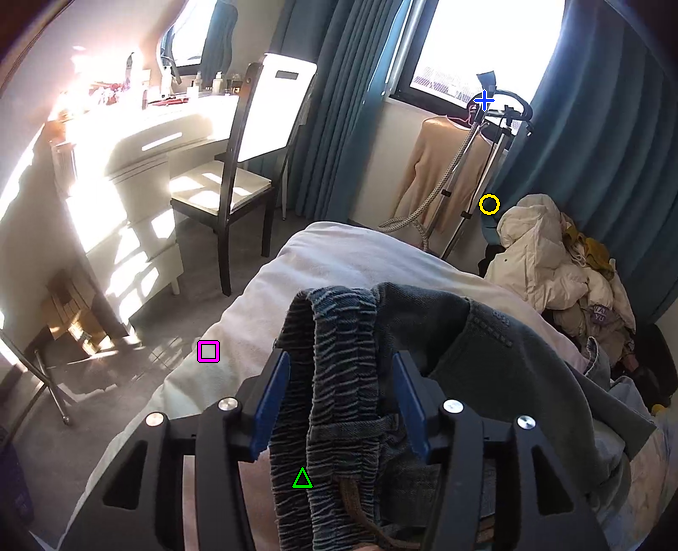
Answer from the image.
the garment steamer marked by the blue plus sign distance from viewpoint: 66.4 cm.
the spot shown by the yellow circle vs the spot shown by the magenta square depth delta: 80.4 cm.
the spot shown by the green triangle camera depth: 13.0 cm.
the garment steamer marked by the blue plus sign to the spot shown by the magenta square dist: 112.3 cm.
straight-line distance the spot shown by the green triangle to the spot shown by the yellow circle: 128.0 cm.
